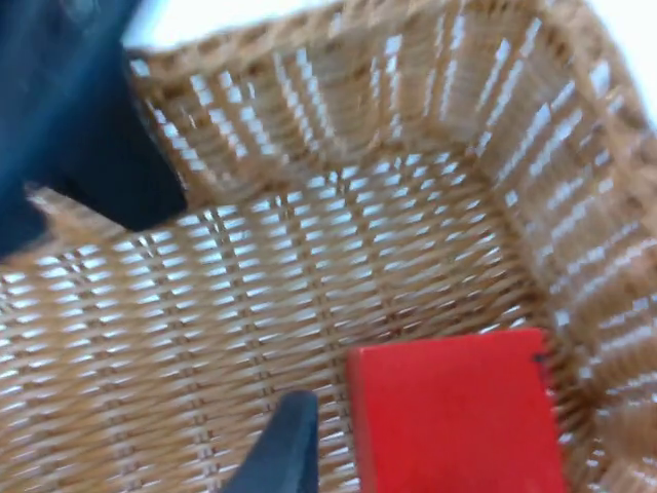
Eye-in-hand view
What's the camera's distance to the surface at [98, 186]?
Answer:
Close to 18.5 cm.
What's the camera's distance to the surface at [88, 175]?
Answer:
Close to 17.9 cm.
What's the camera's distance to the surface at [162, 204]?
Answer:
Close to 20.7 cm.
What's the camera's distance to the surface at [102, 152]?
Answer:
Close to 17.3 cm.
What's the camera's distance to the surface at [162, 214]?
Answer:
Close to 21.0 cm.
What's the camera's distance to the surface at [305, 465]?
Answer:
Close to 8.4 cm.
